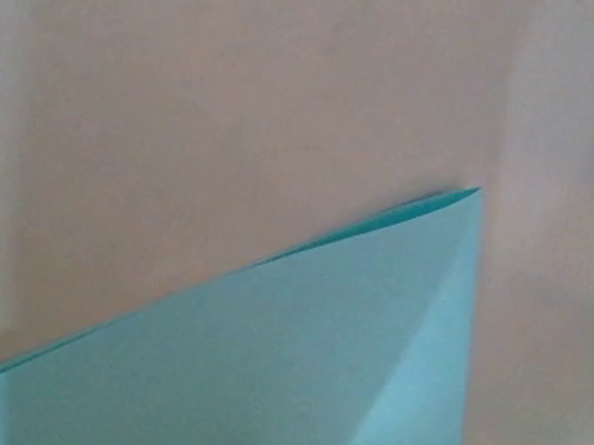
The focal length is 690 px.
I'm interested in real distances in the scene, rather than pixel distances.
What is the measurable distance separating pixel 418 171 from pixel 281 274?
2.3 cm

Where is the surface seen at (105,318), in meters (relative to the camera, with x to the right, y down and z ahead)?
(-0.019, 0.009, 0.065)

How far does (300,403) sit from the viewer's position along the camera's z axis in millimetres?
86

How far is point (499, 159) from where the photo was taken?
0.098m

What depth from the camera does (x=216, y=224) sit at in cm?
7.0

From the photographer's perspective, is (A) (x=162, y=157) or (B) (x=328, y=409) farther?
(B) (x=328, y=409)

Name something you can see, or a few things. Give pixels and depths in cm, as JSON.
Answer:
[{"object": "paper", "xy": [204, 423], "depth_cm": 7.7}]

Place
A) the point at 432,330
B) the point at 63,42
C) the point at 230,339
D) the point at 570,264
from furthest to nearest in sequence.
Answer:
the point at 570,264, the point at 432,330, the point at 230,339, the point at 63,42

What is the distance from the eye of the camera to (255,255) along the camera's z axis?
75 millimetres

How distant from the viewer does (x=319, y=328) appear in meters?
0.085

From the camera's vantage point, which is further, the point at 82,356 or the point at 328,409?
the point at 328,409

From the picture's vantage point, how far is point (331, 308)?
85mm

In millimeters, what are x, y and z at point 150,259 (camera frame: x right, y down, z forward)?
(-14, 4, 66)

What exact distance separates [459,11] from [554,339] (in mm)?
67

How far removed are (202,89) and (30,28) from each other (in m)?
0.017

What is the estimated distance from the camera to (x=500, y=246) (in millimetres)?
105

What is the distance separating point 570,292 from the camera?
0.124m
